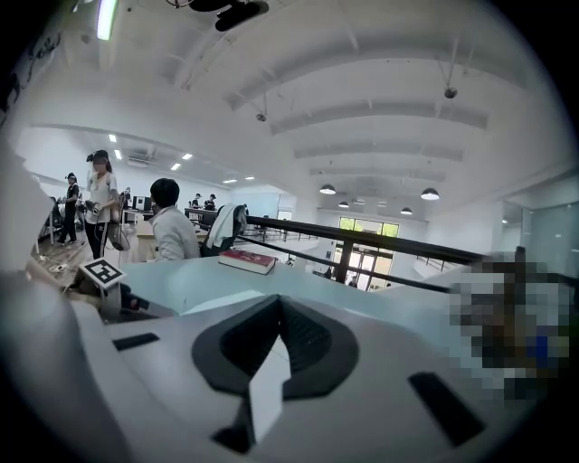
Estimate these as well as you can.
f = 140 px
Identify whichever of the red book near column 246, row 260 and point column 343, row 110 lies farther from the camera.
point column 343, row 110

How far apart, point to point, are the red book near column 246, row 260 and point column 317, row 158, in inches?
209.0in

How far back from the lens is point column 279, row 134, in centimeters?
387.0cm

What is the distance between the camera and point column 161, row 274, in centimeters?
43.4cm

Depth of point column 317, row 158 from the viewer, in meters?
4.840m

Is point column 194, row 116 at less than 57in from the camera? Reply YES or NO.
NO

